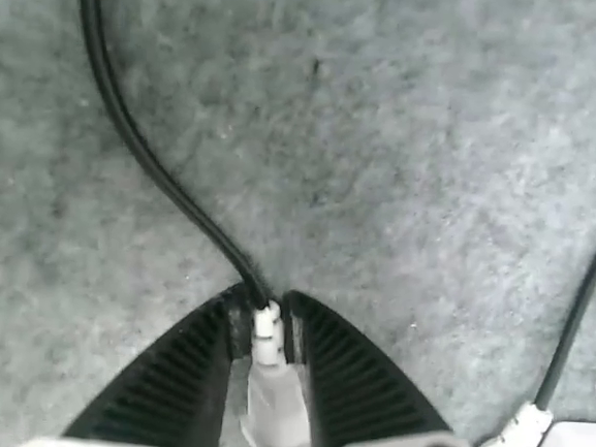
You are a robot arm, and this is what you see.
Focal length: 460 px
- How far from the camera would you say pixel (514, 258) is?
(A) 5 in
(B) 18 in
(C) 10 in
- A
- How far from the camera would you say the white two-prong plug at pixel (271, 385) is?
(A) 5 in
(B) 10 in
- A
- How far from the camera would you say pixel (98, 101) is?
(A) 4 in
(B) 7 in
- A
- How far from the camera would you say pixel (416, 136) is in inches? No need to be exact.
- 4 in
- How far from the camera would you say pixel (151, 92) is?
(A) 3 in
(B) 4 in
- B
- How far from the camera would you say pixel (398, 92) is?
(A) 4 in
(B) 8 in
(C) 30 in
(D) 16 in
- A
